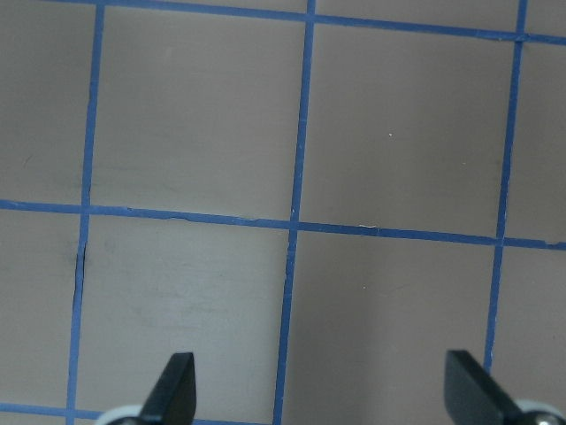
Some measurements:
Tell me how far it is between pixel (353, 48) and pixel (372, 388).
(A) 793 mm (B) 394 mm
B
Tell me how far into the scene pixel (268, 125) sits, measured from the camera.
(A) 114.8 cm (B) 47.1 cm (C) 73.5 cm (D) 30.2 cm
B
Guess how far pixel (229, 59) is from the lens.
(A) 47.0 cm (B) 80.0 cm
A
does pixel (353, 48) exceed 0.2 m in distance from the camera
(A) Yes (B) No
A
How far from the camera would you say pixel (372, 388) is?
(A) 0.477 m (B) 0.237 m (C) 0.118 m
A
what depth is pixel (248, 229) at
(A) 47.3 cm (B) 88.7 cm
A
